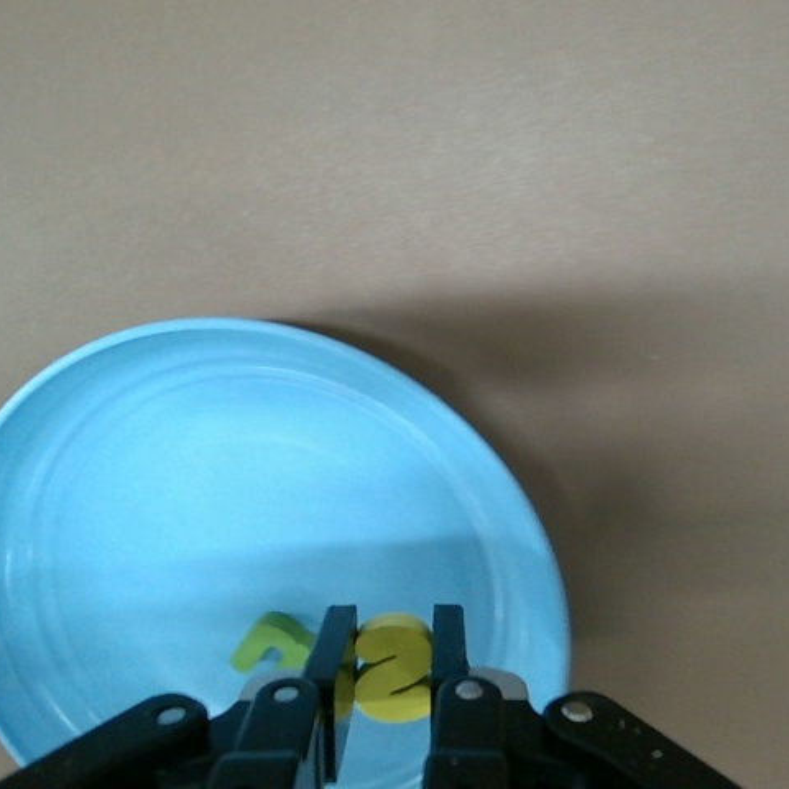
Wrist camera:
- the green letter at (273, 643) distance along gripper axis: 0.044 m
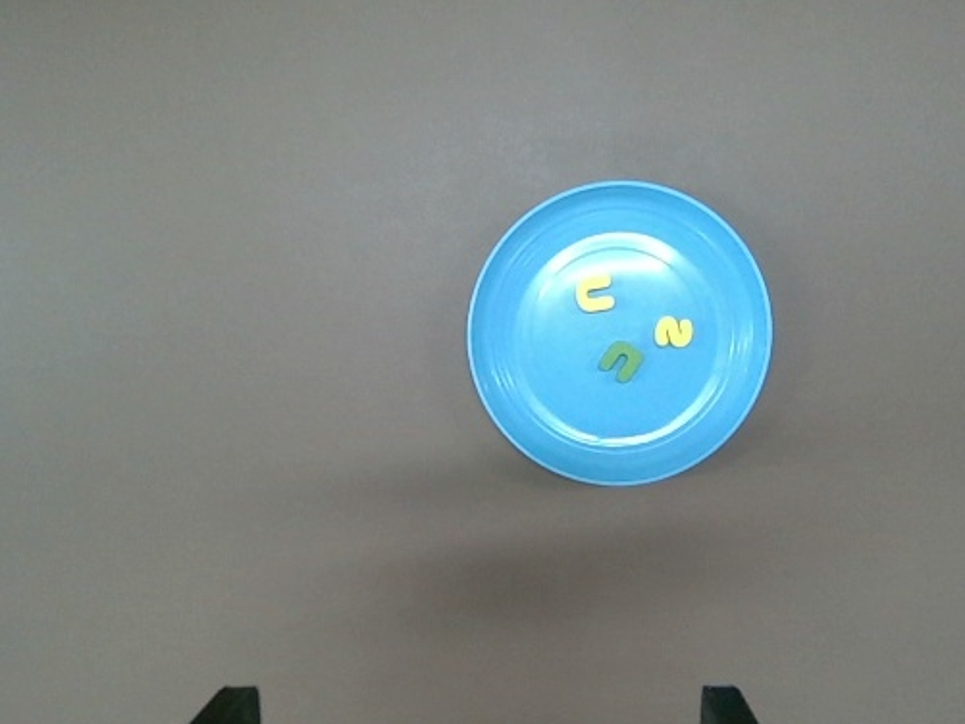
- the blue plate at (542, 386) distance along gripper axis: 0.350 m
